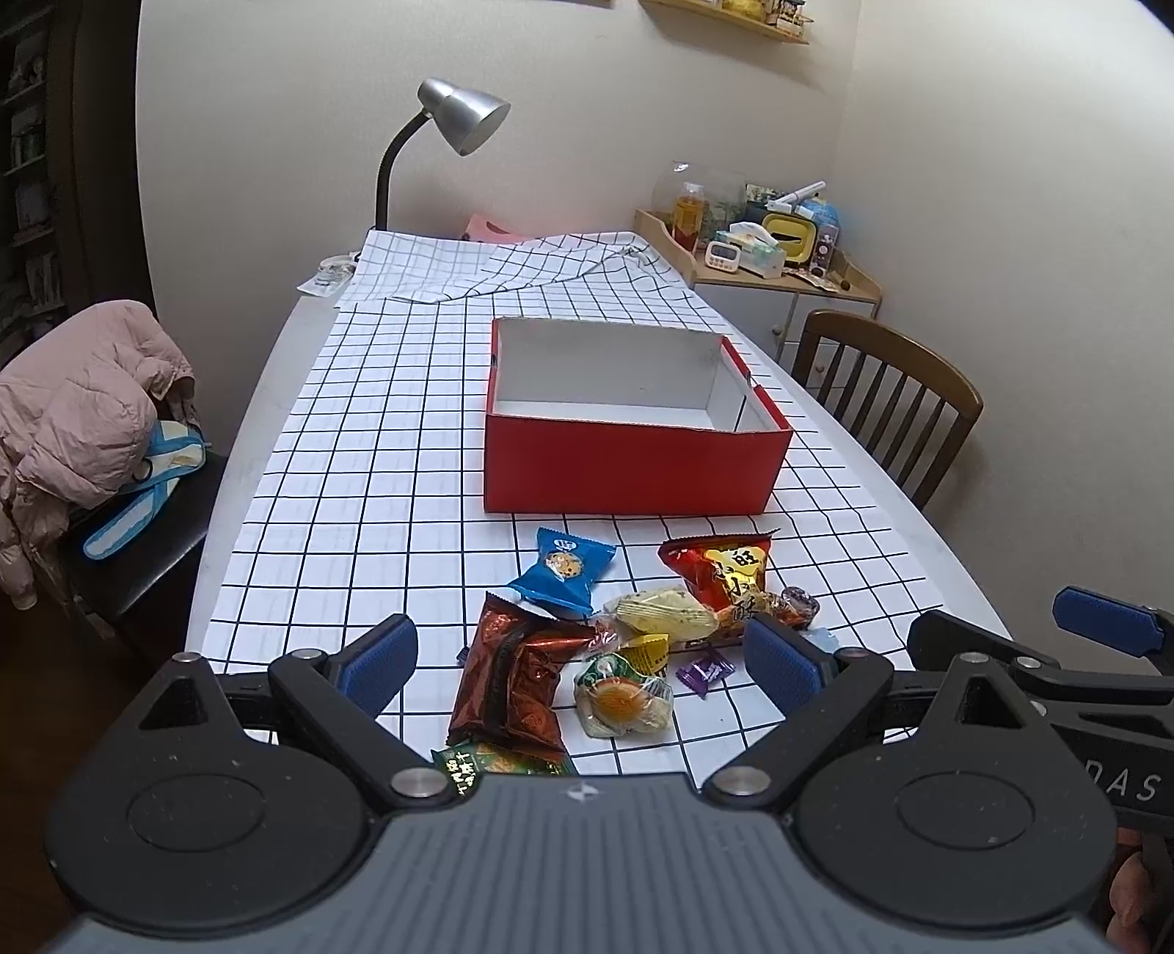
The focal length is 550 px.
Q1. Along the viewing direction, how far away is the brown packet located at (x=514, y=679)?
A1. ~322 mm.

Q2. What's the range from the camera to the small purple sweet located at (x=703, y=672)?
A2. ~390 mm.

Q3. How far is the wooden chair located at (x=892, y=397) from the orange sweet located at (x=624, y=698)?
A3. ~1067 mm.

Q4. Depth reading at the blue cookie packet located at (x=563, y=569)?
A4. ~421 mm.

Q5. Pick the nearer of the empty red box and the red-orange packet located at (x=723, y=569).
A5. The red-orange packet.

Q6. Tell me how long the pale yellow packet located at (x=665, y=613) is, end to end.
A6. ~68 mm.

